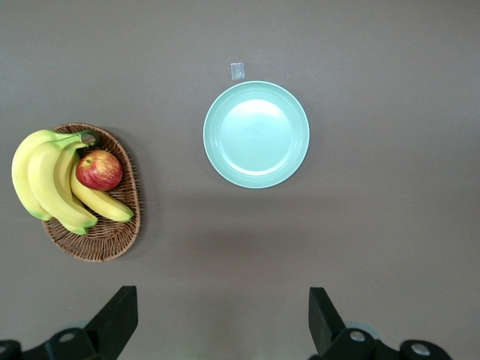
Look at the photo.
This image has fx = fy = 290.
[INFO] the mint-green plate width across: 0.20 m
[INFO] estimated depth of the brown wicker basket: 0.60 m
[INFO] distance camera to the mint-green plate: 0.56 m
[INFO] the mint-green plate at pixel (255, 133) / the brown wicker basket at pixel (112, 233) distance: 0.36 m
